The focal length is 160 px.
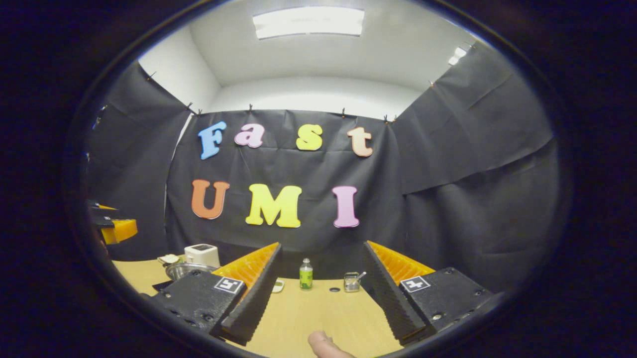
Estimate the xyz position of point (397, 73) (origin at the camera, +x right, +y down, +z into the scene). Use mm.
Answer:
(1464, -2347, 2057)

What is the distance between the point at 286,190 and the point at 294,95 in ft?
6.617

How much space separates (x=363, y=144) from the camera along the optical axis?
1.217 m

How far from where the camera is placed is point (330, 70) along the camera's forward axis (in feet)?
7.318

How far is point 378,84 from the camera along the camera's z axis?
245.6 centimetres

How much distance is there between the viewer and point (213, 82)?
1.906 meters

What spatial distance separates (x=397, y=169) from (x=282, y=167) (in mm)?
864

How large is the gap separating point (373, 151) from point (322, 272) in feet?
3.524

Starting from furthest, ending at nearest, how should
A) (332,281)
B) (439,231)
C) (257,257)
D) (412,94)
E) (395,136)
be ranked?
(412,94) > (395,136) > (332,281) > (439,231) > (257,257)

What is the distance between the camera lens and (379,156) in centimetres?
116.5

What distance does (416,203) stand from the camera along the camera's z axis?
0.897m

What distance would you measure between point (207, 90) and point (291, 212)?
9.672 ft

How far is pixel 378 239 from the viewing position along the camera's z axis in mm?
953

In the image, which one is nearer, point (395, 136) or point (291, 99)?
point (395, 136)

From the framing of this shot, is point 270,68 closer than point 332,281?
No

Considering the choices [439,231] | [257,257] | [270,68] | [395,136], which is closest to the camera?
[257,257]

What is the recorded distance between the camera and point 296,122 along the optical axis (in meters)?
1.244

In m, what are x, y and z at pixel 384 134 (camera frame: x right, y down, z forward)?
(0.565, -0.489, 1.259)

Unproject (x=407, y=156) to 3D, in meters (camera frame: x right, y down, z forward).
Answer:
(0.662, -0.230, 1.060)

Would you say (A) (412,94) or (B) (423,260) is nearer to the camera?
(B) (423,260)

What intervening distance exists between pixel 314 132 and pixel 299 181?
48.7cm

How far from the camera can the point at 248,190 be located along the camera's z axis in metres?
1.014

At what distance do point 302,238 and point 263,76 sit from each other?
3.179 m
